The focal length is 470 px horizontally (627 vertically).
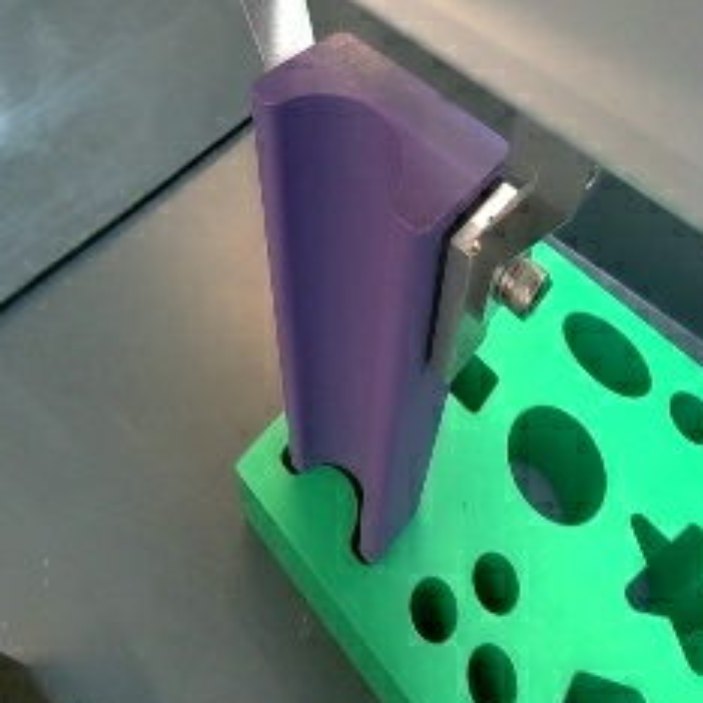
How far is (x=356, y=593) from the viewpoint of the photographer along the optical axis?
0.21m

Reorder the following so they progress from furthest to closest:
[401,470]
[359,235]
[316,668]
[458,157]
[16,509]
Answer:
[16,509] → [316,668] → [401,470] → [359,235] → [458,157]

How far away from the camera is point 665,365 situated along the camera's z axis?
0.28 metres

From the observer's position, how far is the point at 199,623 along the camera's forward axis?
246 millimetres

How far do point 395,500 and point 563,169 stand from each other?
0.11 m

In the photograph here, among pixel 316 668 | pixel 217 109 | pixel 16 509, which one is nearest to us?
pixel 316 668

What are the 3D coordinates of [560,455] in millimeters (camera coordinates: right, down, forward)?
(125, 46, 278)

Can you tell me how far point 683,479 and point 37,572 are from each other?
1.150 feet

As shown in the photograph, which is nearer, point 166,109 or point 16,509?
point 16,509

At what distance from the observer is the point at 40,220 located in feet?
1.11

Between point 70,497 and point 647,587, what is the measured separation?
0.34 meters

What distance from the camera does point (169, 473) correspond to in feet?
0.93

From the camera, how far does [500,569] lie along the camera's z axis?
0.748 feet

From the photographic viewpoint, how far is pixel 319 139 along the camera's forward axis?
12.3 centimetres

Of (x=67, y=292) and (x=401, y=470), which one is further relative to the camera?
(x=67, y=292)

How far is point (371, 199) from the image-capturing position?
12.7 cm

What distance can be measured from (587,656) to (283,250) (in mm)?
187

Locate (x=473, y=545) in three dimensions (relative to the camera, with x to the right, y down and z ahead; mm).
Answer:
(59, 70, 224)

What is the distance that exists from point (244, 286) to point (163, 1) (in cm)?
20.6

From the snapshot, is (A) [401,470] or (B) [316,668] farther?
(B) [316,668]

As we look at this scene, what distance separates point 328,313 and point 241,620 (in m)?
0.16

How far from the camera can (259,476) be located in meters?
0.23

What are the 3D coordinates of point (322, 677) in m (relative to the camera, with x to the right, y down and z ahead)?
(-0.015, 0.126, 0.239)
